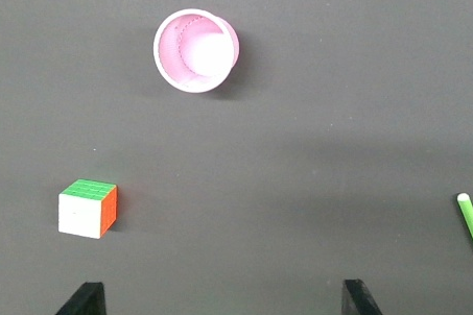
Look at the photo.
i wonder if the colored cube is wider than 63 millimetres

Yes.

Estimate the camera's range to the cup. A rough figure will do. Spell it out.

Five hundred thirty-one millimetres.

At what distance from the camera does the colored cube appear? A rough figure will do. Spell it out.

Five hundred fifty-seven millimetres.

